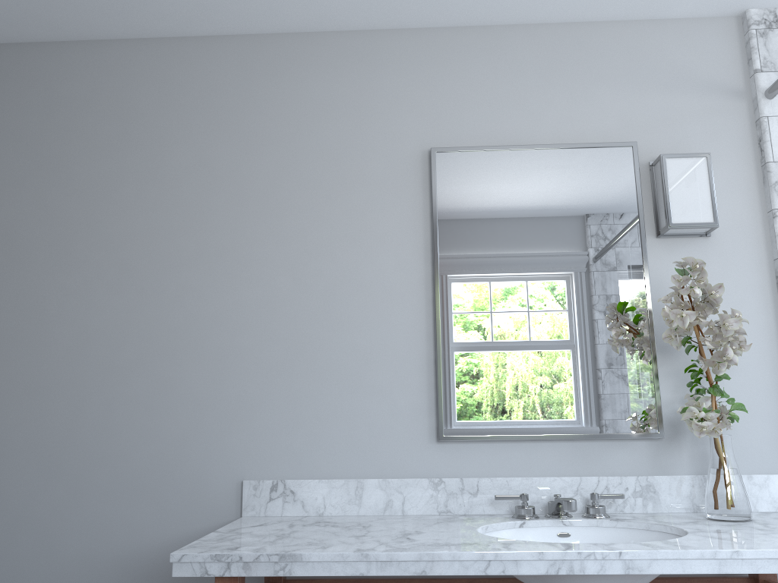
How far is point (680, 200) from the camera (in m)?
2.16
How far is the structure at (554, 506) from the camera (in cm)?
198.5
